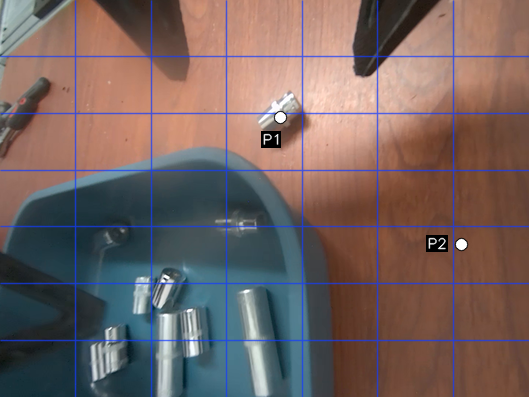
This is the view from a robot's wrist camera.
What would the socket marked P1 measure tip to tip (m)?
About 0.025 m
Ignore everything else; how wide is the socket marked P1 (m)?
About 0.015 m
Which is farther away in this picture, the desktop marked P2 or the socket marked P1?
The socket
